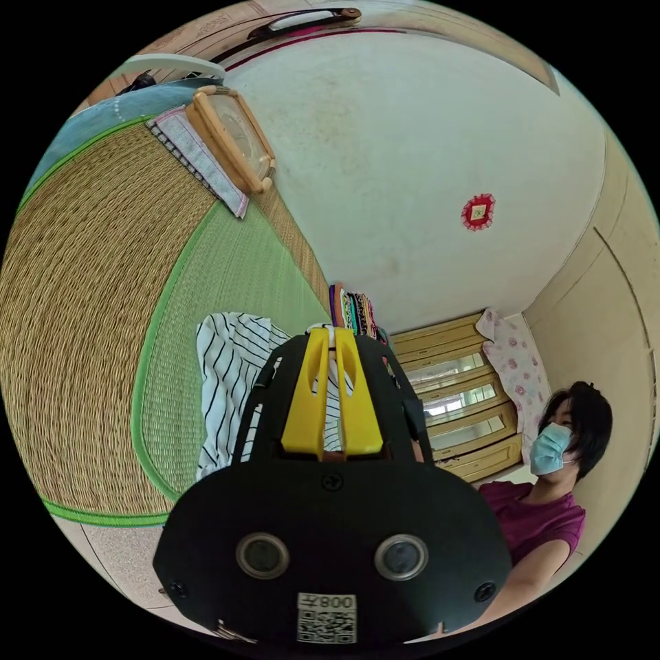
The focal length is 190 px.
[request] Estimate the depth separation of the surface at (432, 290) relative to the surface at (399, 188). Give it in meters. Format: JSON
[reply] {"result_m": 1.18}
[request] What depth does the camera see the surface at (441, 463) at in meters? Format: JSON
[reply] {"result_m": 2.18}
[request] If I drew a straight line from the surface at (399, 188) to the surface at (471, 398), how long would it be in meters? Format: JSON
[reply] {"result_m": 3.00}
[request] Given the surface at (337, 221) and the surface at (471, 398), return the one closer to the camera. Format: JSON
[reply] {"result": "surface at (337, 221)"}
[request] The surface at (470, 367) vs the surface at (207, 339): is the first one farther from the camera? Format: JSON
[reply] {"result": true}
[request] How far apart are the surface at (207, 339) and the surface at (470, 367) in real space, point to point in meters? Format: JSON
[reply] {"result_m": 3.41}
